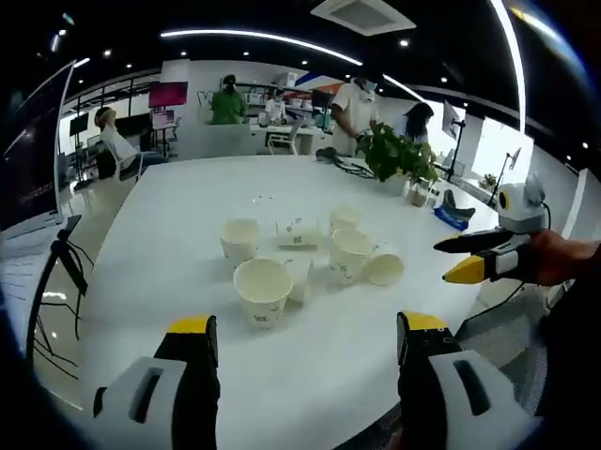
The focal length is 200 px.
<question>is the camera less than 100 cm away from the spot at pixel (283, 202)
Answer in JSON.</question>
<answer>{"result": true}</answer>
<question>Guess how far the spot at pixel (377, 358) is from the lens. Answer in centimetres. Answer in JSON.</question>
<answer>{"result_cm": 22.6}</answer>
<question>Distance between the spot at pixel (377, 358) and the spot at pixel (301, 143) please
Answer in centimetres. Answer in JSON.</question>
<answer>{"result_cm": 327.1}</answer>
